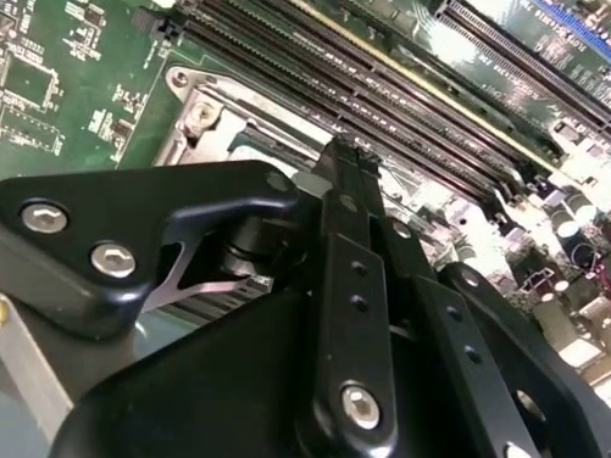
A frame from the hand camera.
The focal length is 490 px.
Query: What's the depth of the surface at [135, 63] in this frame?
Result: Approx. 6.4 in.
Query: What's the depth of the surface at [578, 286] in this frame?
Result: Approx. 8.6 in.
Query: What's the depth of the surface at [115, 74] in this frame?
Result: Approx. 6.5 in.
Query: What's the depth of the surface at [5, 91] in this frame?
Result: Approx. 6.6 in.
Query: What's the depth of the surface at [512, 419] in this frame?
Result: Approx. 2.9 in.
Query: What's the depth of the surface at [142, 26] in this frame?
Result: Approx. 5.4 in.
